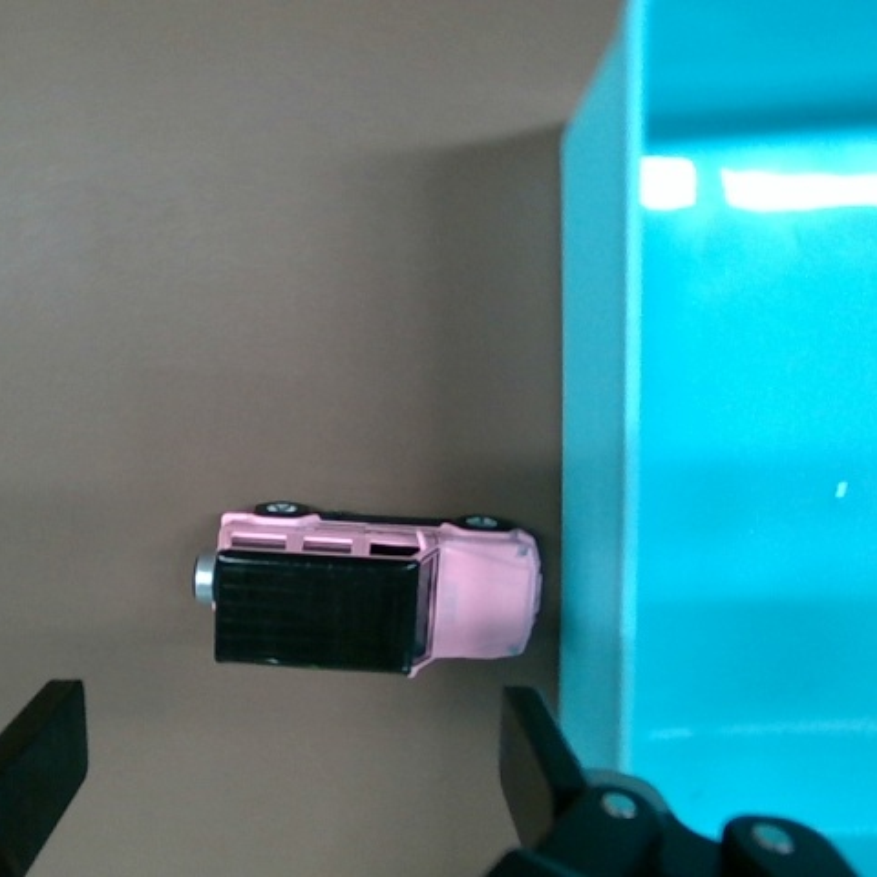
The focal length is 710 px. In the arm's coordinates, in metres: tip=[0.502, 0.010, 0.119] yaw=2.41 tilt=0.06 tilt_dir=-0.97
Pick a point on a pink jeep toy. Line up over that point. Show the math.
Pink jeep toy: pixel (307, 589)
Going straight down, the gripper lands at: (320, 609)
Gap right in the image ≈ -0.003 m
Gap up in the image ≈ 0.007 m
Image right, in the arm's axes = (cos(yaw), sin(yaw)) = (cos(2.41), sin(2.41)) = (-0.744, 0.668)
Image up, in the arm's axes = (-sin(yaw), cos(yaw)) = (-0.668, -0.744)
Move = gap right * image right + gap up * image up = -0.003 * (-0.744, 0.668) + 0.007 * (-0.668, -0.744) = (-0.002, -0.007) m
New position = tip + move = (0.502, 0.010) + (-0.002, -0.007) = (0.500, 0.003) m
Length of the move = sqrt((-0.002)^2 + (-0.007)^2) = 0.007 m
Lined up before moving (within 0.02 m)? 0.007 < 0.02, so yes
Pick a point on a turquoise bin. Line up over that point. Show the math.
Turquoise bin: pixel (746, 156)
Going straight down, the gripper lands at: (320, 609)
Gap right in the image ≈ 0.147 m
Gap up in the image ≈ 0.147 m
Image right, in the arm's axes = (cos(yaw), sin(yaw)) = (cos(2.41), sin(2.41)) = (-0.744, 0.668)
Image up, in the arm's axes = (-sin(yaw), cos(yaw)) = (-0.668, -0.744)
Move = gap right * image right + gap up * image up = 0.147 * (-0.744, 0.668) + 0.147 * (-0.668, -0.744) = (-0.208, -0.011) m
New position = tip + move = (0.502, 0.010) + (-0.208, -0.011) = (0.294, -0.001) m
Length of the move = sqrt((-0.208)^2 + (-0.011)^2) = 0.208 m
Lined up before moving (within 0.02 m)? 0.208 >= 0.02, so no
